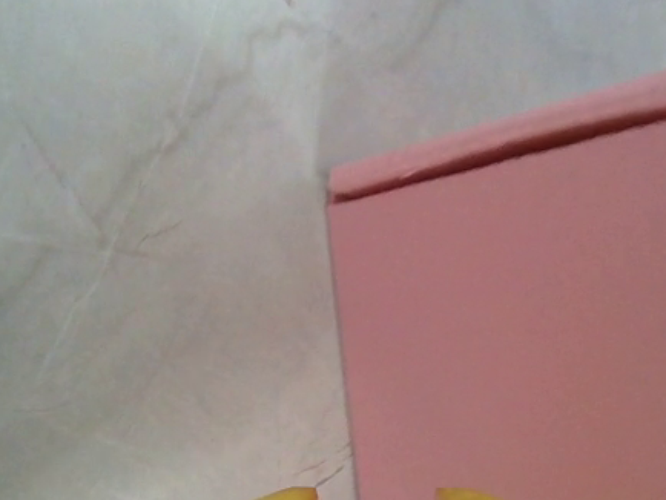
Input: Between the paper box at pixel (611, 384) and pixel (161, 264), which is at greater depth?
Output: Pixel (161, 264)
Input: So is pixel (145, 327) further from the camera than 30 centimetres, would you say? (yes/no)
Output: No
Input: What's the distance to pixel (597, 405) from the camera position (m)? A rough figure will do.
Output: 0.09 metres
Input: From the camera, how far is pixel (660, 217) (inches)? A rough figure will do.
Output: 3 inches
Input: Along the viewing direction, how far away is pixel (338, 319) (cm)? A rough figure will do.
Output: 14 centimetres
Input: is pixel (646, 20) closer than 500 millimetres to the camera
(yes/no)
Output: Yes
